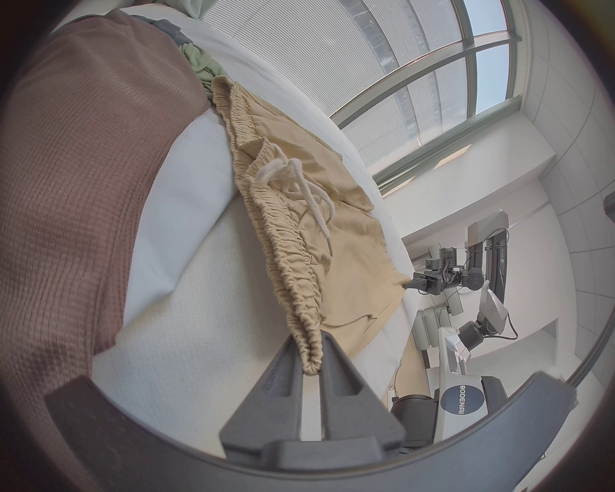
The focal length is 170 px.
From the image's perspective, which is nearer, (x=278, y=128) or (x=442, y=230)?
(x=278, y=128)

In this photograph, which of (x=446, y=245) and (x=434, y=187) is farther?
(x=446, y=245)

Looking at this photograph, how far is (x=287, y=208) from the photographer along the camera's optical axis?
0.12 meters

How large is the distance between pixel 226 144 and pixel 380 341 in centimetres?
34.8

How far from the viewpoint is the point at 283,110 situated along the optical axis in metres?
0.33

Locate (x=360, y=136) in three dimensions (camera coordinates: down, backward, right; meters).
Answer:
(-1.103, -1.417, 0.529)

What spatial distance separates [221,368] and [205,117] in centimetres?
22.3

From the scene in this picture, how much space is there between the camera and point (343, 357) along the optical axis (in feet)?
0.21

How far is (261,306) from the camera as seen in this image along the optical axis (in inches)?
4.50

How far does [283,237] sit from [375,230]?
34.5 centimetres

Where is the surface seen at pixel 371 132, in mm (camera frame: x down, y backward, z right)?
(-1144, -1381, 637)

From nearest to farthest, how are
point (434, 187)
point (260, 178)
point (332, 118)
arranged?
point (260, 178) < point (332, 118) < point (434, 187)

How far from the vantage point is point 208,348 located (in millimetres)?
76

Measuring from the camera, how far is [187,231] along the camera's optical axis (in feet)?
0.29

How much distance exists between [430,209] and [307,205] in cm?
215.1

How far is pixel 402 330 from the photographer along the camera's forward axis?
0.35 meters

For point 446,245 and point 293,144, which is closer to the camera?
point 293,144

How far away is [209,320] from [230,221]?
0.251ft

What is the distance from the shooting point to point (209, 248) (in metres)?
0.10

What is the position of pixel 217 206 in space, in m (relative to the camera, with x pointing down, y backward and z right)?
(-0.030, -0.112, -0.067)

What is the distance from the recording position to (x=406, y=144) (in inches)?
63.27

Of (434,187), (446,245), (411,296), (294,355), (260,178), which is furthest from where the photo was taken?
(446,245)

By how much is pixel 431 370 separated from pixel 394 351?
9.795ft
